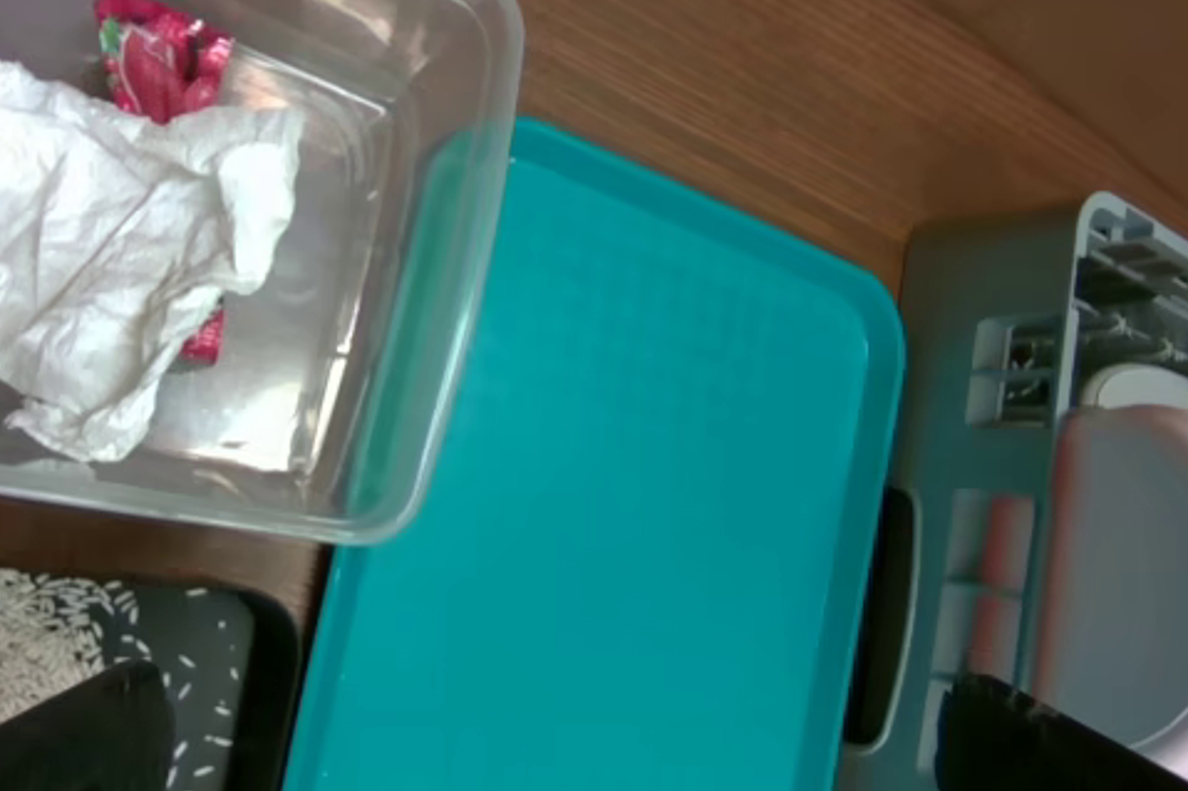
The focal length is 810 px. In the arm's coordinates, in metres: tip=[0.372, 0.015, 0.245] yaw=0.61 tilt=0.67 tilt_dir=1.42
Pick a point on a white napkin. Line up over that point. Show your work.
White napkin: at (18, 231)
Where the gripper would land: (296, 544)
Gap right in the image ≈ -0.073 m
Gap up in the image ≈ 0.091 m
Image right, in the arm's axes = (cos(yaw), sin(yaw)) = (cos(0.61), sin(0.61)) = (0.820, 0.573)
Image up, in the arm's axes = (-sin(yaw), cos(yaw)) = (-0.573, 0.820)
Move = gap right * image right + gap up * image up = -0.073 * (0.820, 0.573) + 0.091 * (-0.573, 0.820) = (-0.112, 0.033) m
Target = tip + move = (0.372, 0.015) + (-0.112, 0.033) = (0.260, 0.048) m
Distance to move = sqrt((-0.112)^2 + 0.033^2) = 0.117 m
Lined up before the move (within 0.02 m)? 0.117 >= 0.02, so no
